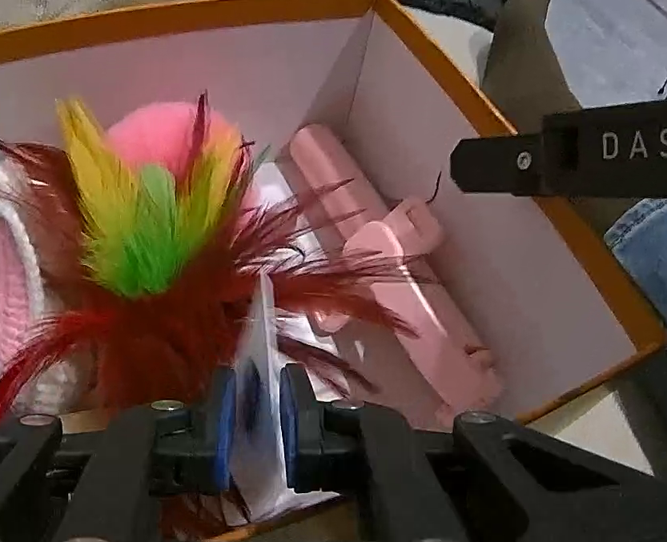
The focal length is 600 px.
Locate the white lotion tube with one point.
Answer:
(265, 343)

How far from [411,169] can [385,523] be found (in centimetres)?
23.7

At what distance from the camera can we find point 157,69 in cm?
25.4

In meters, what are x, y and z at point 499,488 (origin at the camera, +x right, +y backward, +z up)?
(0.023, -0.077, -0.030)

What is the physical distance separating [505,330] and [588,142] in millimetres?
126

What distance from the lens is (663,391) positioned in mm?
282

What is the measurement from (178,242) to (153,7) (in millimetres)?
113

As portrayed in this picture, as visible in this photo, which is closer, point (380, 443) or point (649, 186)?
point (380, 443)

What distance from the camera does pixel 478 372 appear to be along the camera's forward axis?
242 millimetres

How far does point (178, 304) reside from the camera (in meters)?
0.186

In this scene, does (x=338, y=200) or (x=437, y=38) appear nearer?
(x=338, y=200)

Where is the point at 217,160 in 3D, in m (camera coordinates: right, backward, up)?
(-0.041, -0.209, 0.039)

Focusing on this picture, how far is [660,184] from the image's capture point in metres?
0.116

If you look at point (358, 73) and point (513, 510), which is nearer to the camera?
point (513, 510)

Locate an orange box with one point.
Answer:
(429, 35)

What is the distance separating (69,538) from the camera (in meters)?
0.060

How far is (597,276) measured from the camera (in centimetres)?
19.8

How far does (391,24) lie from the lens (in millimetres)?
272

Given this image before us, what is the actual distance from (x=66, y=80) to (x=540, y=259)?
0.696ft
